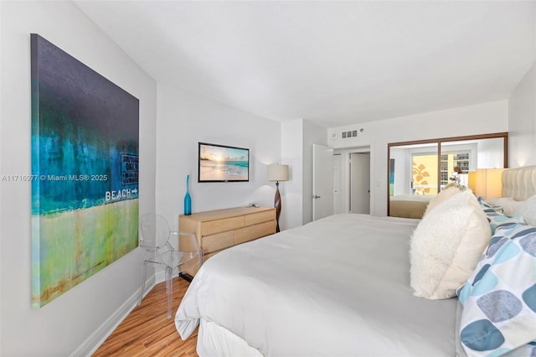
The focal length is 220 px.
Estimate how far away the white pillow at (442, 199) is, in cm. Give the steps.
Endpoints: (423, 215), (460, 189)
Real size ≈ 42.4 cm
Size in the image = √((460 − 423)² + (215 − 189)²) = 45 px
Depth = focal length × real size / size in the image = 220 × 42.4 / 45 = 207.3 cm
